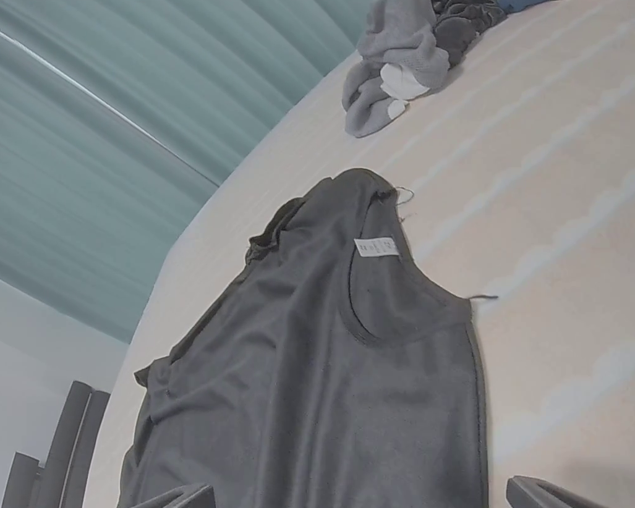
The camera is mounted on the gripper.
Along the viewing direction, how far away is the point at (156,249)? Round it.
1.96 metres
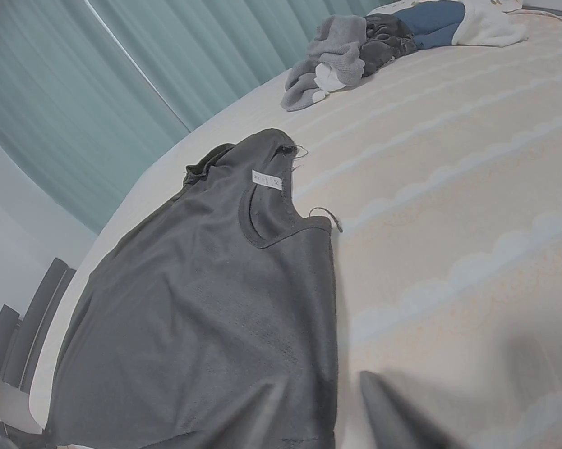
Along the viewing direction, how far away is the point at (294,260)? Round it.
0.16 metres
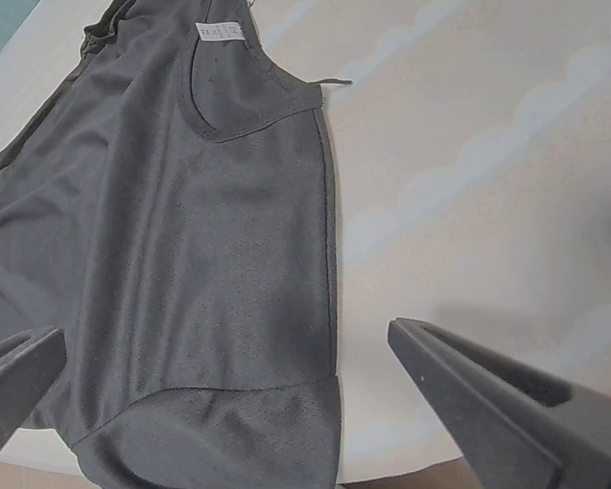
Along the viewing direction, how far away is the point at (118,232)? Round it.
0.22 metres
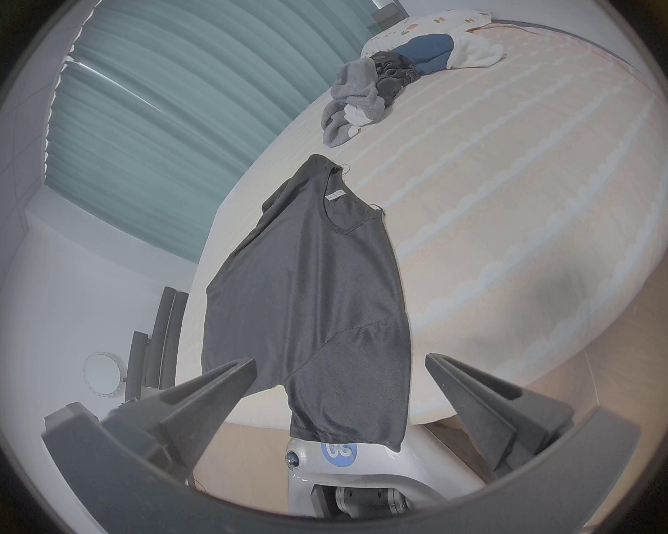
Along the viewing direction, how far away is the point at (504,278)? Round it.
0.12 metres
